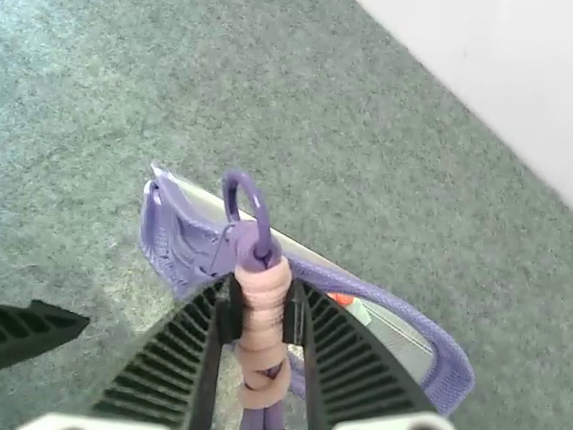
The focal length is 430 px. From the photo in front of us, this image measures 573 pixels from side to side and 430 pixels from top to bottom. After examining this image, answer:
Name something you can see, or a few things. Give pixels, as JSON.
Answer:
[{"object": "pouch", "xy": [175, 239]}, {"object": "ring", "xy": [245, 205]}]

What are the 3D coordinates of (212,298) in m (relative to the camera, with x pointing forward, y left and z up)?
(0.116, 0.020, -0.022)

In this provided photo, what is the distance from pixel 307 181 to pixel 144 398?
0.312m

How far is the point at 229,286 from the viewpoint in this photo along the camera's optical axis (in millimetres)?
115

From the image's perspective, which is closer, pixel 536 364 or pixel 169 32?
pixel 536 364

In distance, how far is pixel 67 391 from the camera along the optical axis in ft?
0.964

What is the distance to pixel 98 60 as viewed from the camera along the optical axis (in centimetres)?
38.2

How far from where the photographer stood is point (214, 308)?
11.0 cm

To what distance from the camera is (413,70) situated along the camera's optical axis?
0.451m

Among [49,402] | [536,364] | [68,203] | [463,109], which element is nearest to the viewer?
[49,402]

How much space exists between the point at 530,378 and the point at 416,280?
12.5cm

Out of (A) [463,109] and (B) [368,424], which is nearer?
(B) [368,424]

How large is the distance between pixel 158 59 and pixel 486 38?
29.8 centimetres

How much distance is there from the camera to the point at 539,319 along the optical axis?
0.383 metres

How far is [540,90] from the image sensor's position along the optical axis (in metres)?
0.390

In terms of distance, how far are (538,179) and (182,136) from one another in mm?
351

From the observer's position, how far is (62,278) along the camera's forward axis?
31.7cm

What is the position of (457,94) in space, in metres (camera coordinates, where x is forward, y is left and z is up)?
(0.451, -0.178, 0.125)
